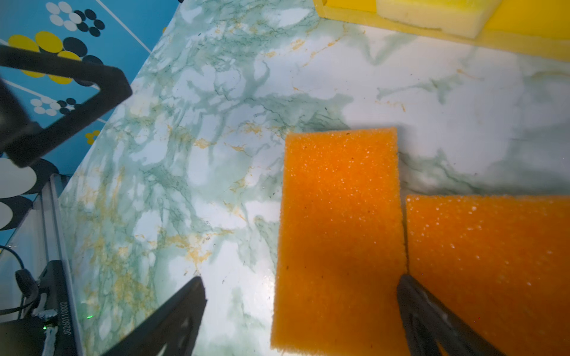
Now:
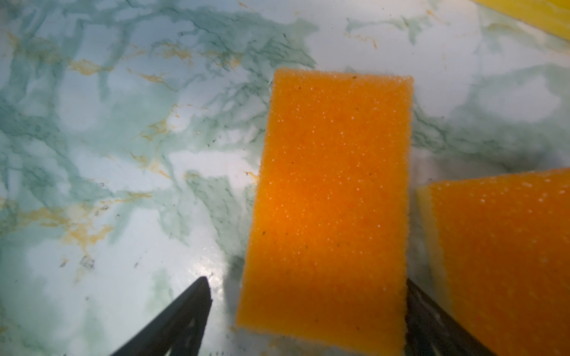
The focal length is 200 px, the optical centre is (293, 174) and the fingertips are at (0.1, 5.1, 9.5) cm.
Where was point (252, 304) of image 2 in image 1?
[283, 329]
